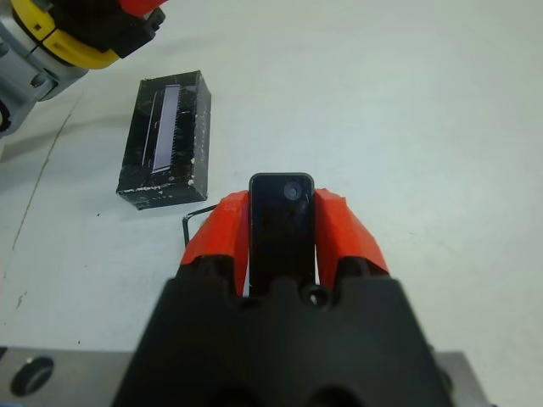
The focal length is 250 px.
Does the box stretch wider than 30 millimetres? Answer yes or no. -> yes
